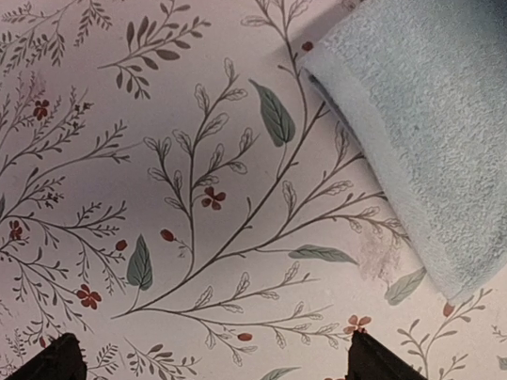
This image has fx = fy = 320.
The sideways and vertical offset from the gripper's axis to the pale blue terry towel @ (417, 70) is 9.1 centimetres right and 8.7 centimetres up.
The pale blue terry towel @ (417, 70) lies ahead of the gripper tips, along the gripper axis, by 6.8 centimetres.
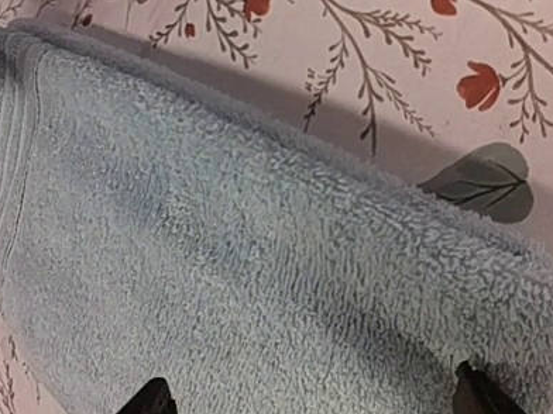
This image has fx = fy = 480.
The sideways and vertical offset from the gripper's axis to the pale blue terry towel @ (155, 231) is 5.0 centimetres left and 0.3 centimetres up.
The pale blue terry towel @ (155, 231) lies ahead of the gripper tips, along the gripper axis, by 6.0 centimetres.
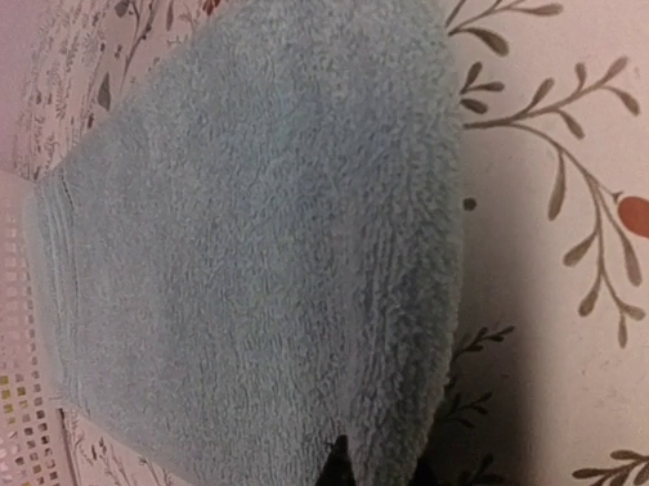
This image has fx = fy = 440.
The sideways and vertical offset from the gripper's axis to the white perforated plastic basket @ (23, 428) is 25.8 centimetres left and 14.1 centimetres down.
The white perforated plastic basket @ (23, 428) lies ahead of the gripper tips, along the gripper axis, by 7.8 centimetres.
